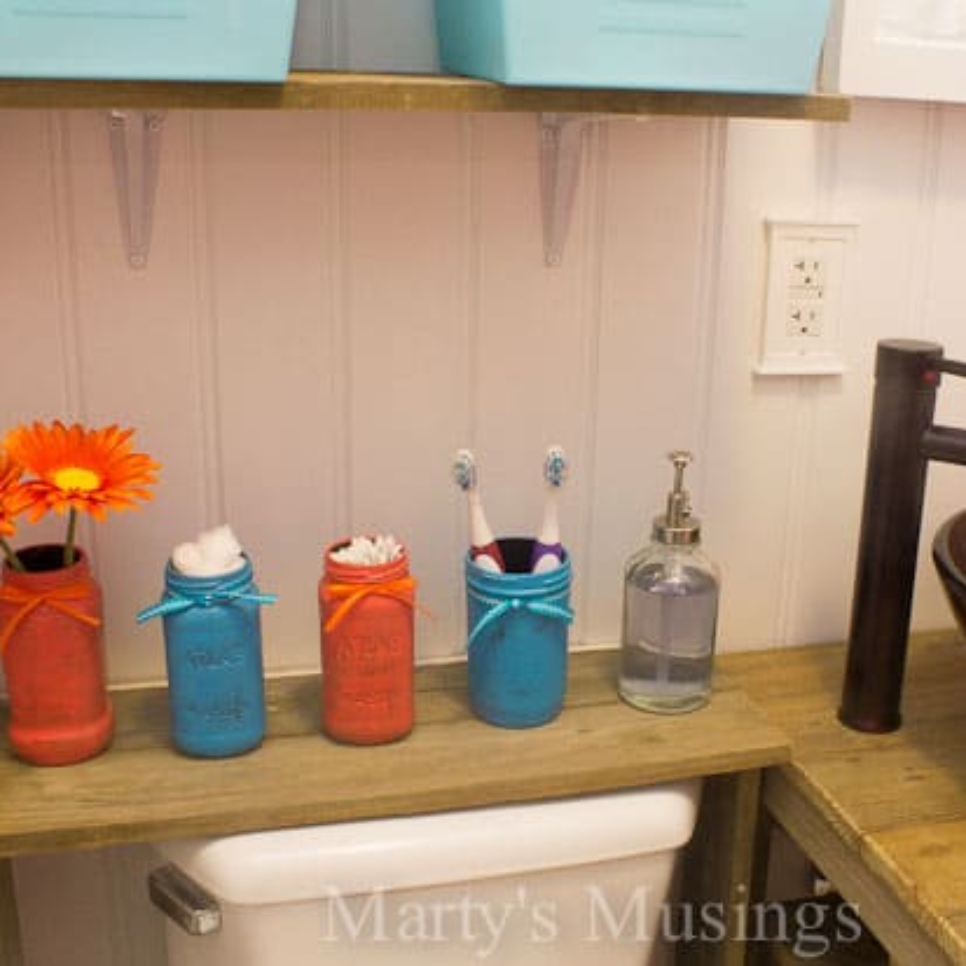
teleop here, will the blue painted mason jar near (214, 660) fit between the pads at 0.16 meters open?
yes
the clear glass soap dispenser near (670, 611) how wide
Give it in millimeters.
70 millimeters
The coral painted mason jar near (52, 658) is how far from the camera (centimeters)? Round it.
133 centimeters
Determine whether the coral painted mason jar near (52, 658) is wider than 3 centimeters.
yes
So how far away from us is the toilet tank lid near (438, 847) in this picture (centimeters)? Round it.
135 centimeters
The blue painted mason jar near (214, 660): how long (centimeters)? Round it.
12 centimeters
